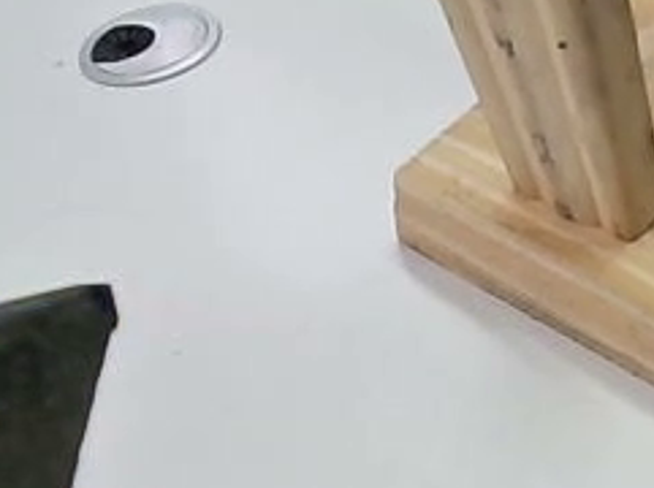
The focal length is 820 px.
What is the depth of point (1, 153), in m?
0.309
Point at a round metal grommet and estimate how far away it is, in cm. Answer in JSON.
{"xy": [158, 42], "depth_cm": 34.5}
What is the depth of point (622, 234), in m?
0.198
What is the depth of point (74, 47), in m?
0.353
